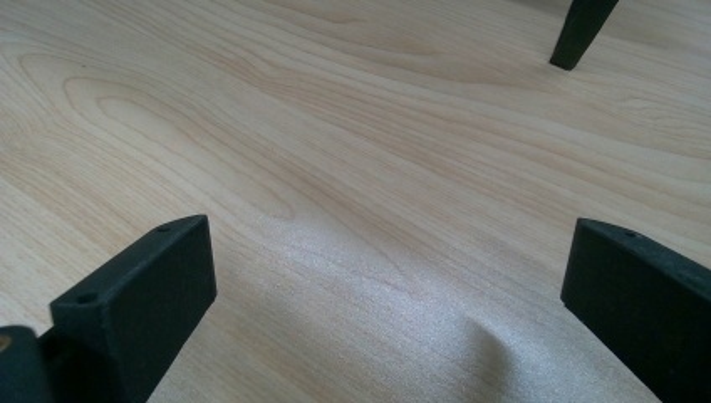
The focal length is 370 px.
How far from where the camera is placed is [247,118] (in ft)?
0.683

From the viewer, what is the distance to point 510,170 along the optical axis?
20.1cm

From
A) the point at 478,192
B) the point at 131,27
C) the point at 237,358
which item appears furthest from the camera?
the point at 131,27

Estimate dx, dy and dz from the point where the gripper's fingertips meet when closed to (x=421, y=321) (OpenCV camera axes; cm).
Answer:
(1.9, 4.3, 3.8)

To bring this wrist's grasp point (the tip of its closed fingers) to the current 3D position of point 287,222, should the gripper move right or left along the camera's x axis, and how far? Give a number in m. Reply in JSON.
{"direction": "left", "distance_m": 0.040}

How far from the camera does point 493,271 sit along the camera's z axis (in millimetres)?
164

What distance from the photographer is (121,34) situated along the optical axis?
0.245m

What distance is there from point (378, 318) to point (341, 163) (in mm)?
83

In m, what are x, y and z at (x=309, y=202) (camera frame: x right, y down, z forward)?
(-0.022, 0.001, 0.179)

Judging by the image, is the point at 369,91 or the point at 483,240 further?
the point at 369,91

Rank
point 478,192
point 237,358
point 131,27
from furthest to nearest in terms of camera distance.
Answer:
point 131,27
point 478,192
point 237,358

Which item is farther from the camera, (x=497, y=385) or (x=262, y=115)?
(x=262, y=115)

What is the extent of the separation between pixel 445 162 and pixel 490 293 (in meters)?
0.076

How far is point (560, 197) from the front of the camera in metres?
0.193

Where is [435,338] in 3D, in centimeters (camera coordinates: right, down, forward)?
(3.2, 5.5, 14.7)

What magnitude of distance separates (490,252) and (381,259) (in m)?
0.051

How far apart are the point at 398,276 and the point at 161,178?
0.124 metres

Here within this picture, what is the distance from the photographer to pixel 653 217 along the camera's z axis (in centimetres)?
18.6

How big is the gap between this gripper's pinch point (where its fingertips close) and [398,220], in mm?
65

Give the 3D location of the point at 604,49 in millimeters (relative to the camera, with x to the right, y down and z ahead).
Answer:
(195, -118, 283)

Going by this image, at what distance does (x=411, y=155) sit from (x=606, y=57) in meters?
0.196

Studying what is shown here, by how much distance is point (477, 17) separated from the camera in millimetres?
298

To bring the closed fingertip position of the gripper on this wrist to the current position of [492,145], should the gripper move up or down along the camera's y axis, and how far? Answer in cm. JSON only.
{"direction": "up", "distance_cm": 3.9}

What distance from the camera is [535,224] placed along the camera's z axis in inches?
7.10

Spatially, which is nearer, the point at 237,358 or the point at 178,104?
the point at 237,358

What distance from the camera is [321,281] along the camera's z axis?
0.157 m

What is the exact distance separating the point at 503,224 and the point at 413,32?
173mm
